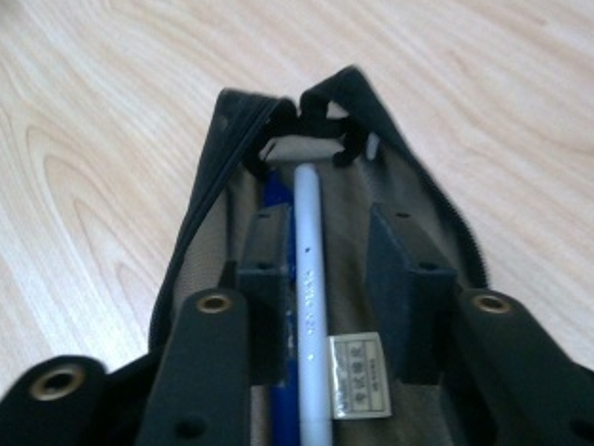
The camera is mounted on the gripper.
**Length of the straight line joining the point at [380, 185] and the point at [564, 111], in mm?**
I get 116 millimetres.

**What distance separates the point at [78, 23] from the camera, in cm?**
Around 28.4 centimetres.

